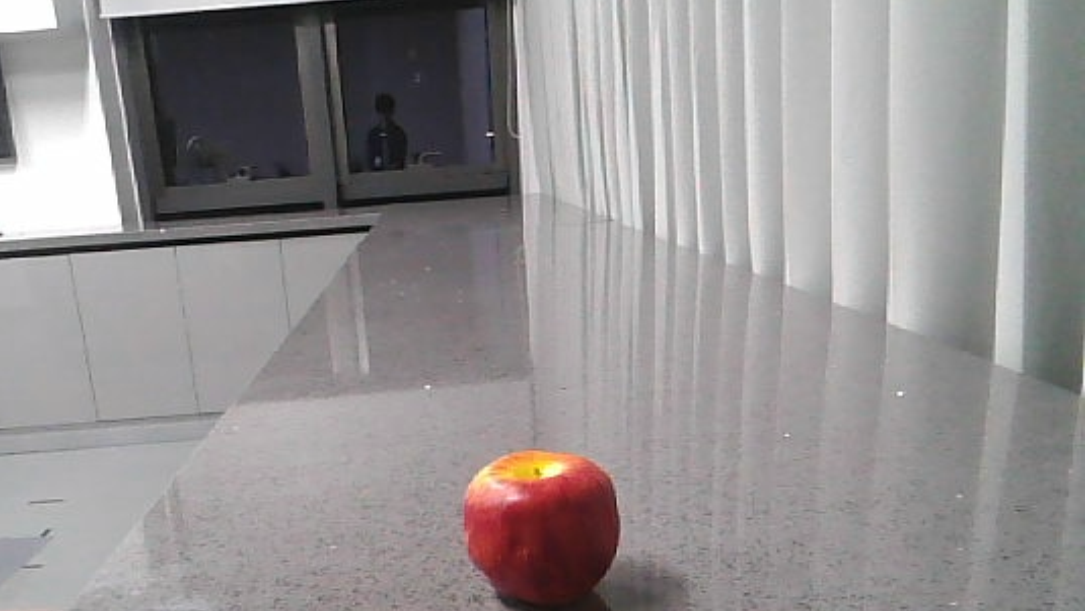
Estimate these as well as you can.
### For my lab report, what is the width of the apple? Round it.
7 cm

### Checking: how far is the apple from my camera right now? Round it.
43 cm

